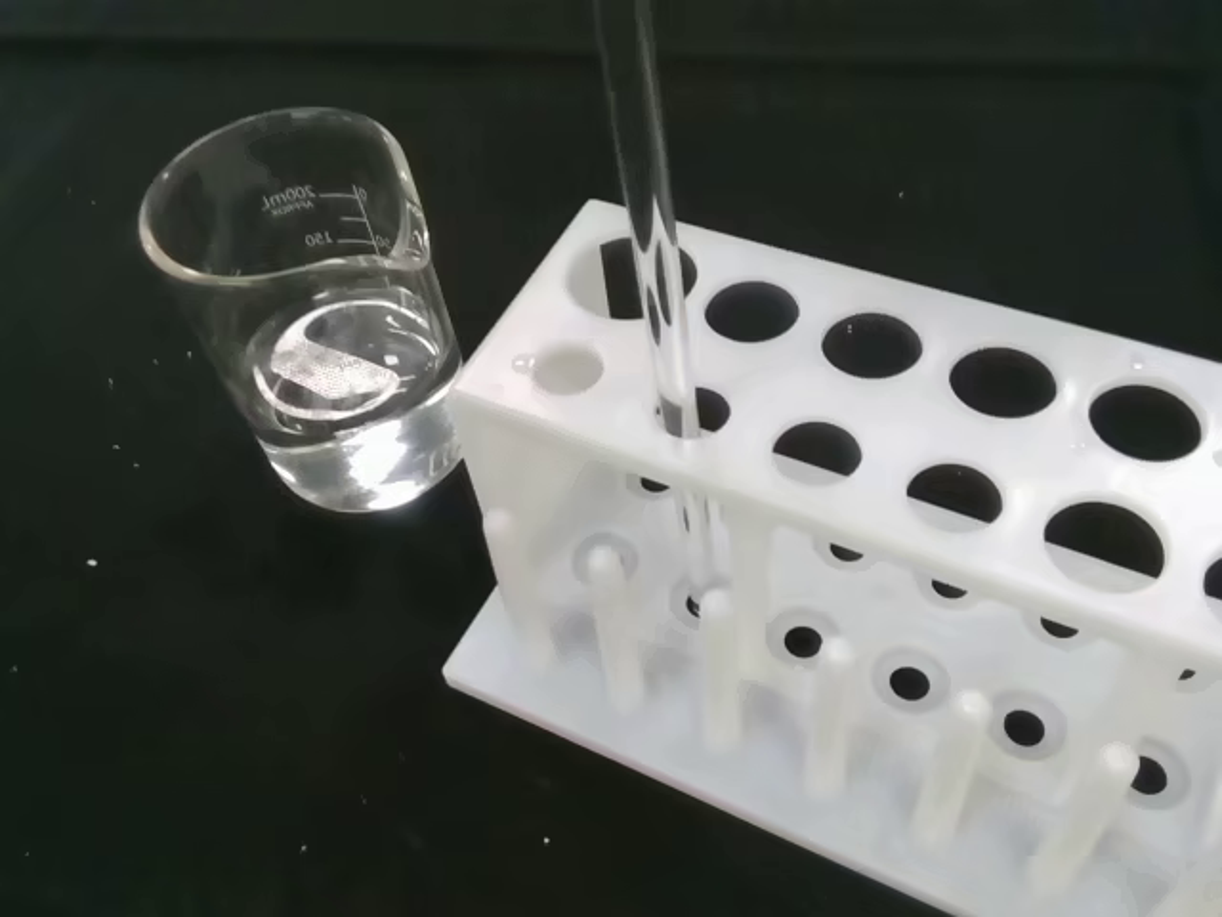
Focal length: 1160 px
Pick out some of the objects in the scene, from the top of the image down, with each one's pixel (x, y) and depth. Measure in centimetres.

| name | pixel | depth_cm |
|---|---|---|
| glass beaker | [294, 243] | 33.9 |
| white test tube rack | [930, 606] | 30.5 |

